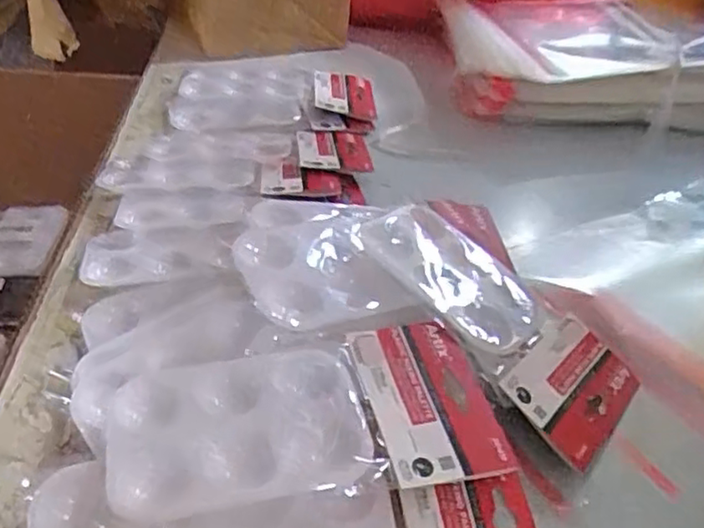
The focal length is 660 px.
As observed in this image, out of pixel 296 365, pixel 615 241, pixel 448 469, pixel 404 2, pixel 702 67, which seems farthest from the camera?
pixel 404 2

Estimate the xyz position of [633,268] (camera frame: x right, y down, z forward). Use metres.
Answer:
(0.232, 0.004, 0.548)

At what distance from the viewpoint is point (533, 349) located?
15.80 inches

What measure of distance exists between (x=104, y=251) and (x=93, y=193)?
8.2 cm

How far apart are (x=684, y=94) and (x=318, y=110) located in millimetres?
360

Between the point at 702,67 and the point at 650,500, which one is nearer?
the point at 650,500

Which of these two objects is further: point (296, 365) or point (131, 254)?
point (131, 254)

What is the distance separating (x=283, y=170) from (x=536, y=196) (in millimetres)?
223

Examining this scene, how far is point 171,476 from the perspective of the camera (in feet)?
1.002

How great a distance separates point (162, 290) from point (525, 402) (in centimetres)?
24.1

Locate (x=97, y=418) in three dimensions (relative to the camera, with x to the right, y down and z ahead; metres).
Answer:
(-0.133, 0.081, 0.348)

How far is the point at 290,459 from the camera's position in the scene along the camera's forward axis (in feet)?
1.040

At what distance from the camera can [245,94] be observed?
67.2 centimetres

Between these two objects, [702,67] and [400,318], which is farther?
[702,67]

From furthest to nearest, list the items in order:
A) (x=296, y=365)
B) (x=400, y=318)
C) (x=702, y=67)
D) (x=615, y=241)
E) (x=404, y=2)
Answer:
(x=404, y=2)
(x=702, y=67)
(x=615, y=241)
(x=400, y=318)
(x=296, y=365)

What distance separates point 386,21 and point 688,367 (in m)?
0.588

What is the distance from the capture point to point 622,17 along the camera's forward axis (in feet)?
2.397

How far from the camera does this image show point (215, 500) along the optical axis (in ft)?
0.989

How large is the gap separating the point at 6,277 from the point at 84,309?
0.348m

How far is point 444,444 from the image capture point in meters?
0.333

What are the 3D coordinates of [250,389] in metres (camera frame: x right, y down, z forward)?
(-0.053, 0.066, 0.346)

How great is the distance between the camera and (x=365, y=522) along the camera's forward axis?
307 millimetres

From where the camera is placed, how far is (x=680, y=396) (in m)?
0.420
